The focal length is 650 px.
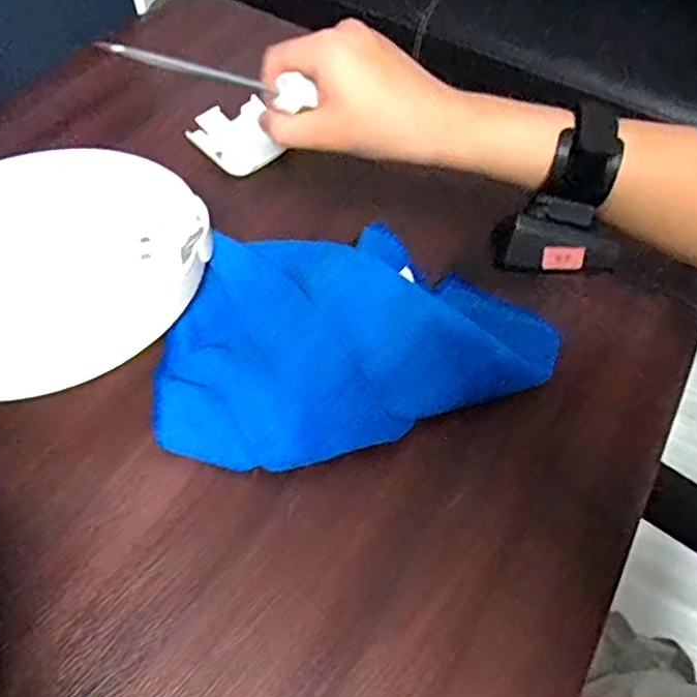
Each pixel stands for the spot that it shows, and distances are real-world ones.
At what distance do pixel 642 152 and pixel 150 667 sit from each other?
37.8 centimetres

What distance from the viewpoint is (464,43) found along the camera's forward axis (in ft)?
4.847

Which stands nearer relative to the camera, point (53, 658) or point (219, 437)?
point (53, 658)

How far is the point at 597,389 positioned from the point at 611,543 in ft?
0.331

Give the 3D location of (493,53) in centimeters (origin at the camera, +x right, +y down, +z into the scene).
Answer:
(32.5, -66.1, 144.2)

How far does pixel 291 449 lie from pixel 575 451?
0.622 feet

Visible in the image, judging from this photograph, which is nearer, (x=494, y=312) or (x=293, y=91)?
(x=293, y=91)

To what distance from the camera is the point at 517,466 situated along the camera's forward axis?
16.37 inches

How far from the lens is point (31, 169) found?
462 mm

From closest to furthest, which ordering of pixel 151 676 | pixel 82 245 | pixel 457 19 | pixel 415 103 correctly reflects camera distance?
pixel 151 676 < pixel 415 103 < pixel 82 245 < pixel 457 19

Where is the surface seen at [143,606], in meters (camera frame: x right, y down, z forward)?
(-0.108, 0.136, 0.340)

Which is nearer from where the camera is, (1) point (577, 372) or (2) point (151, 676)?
(2) point (151, 676)

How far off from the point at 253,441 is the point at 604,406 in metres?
0.237

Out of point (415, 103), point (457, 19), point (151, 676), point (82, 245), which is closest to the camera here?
point (151, 676)

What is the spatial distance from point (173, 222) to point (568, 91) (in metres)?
1.161

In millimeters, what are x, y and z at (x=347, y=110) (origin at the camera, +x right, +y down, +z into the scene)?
(0, -135, 365)

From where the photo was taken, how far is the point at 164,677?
1.052ft

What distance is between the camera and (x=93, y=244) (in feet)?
1.408

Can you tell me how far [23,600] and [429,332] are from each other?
10.70 inches

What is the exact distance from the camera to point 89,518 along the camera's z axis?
0.368m

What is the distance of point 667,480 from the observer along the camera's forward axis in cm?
52.4

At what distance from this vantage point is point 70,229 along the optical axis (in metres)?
0.435

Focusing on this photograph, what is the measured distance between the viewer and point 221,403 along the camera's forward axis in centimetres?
38.2
